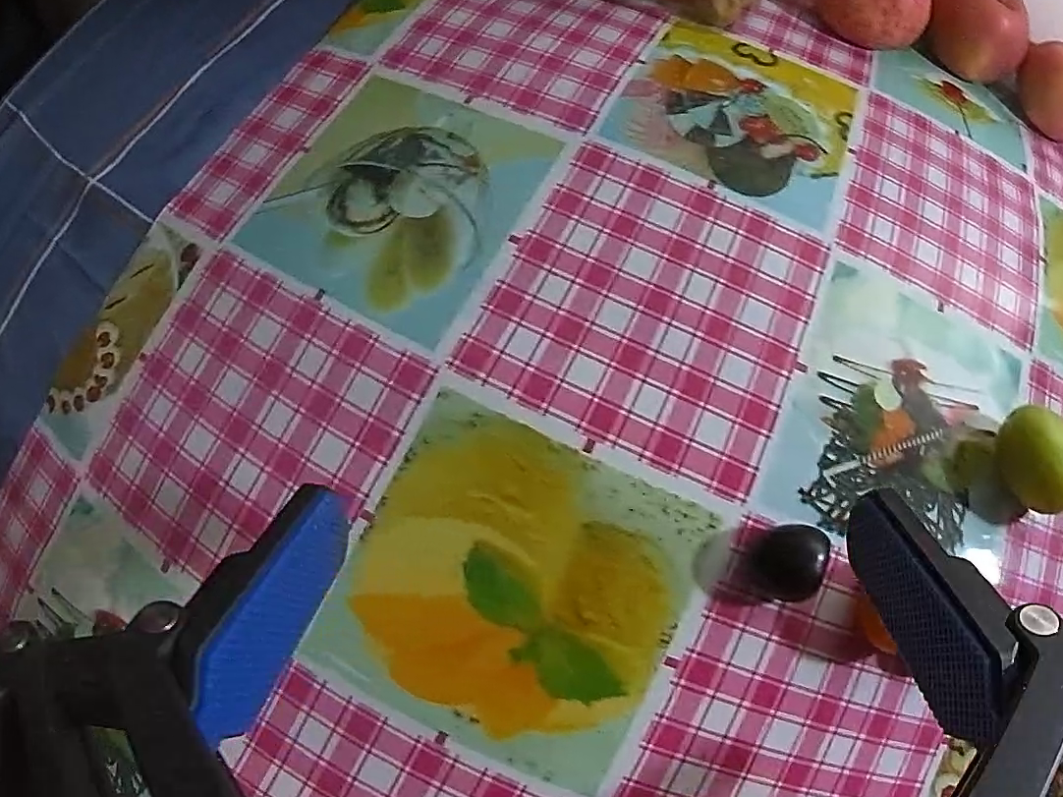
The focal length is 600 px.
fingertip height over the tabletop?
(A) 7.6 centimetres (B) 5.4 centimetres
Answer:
(A) 7.6 centimetres
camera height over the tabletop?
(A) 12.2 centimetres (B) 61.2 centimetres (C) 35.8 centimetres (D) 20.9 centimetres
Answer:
(D) 20.9 centimetres
